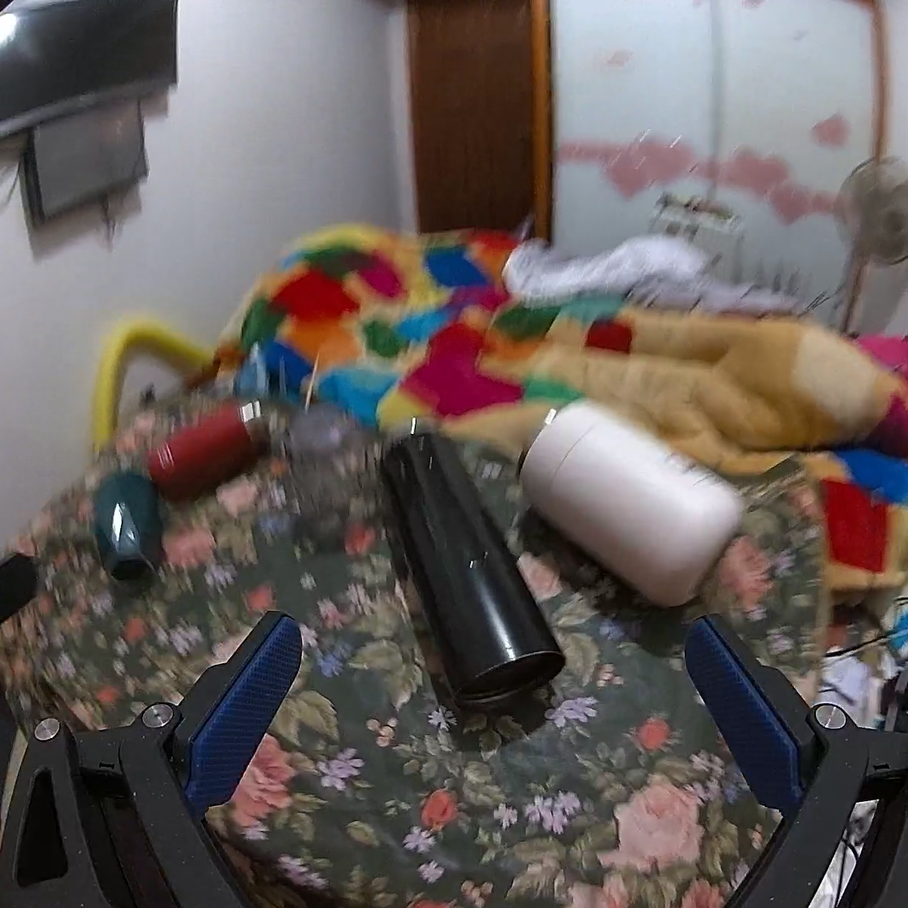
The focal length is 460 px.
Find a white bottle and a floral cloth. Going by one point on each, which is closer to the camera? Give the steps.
White bottle: pixel (636, 504), depth ≈ 24.9 cm
Floral cloth: pixel (591, 822), depth ≈ 19.0 cm
Compare the depths: 19.0 < 24.9
Closer: floral cloth
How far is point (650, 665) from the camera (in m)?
0.253
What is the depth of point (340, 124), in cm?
166.9
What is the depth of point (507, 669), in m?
0.212
